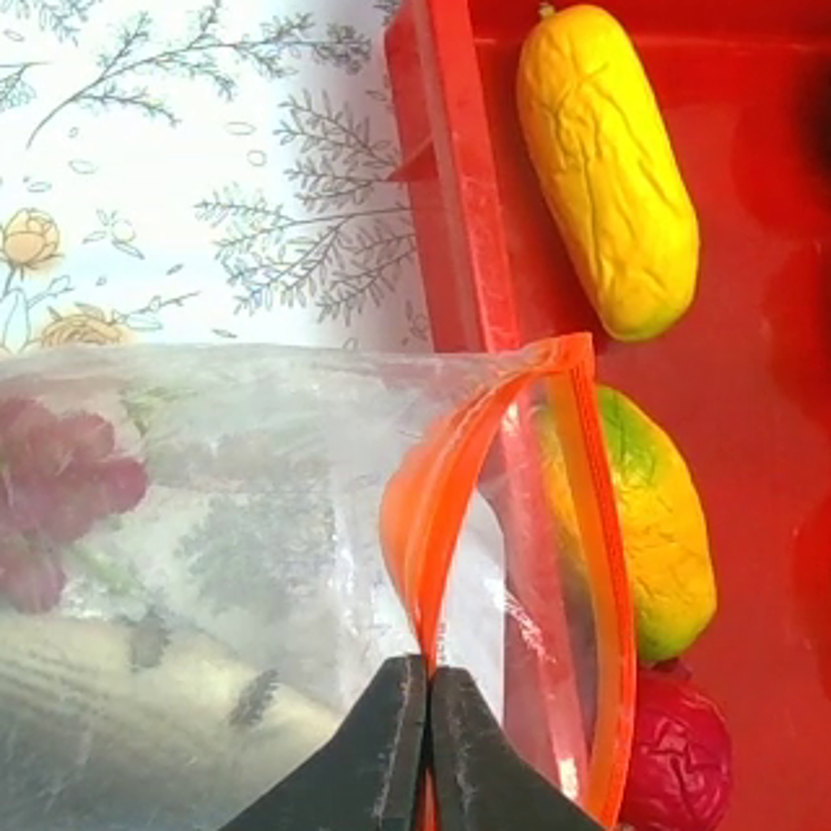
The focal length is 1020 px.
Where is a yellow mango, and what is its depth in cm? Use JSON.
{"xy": [598, 146], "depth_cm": 35.9}
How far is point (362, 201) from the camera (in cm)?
37.2
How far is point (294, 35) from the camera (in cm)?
36.0
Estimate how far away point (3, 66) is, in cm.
32.2
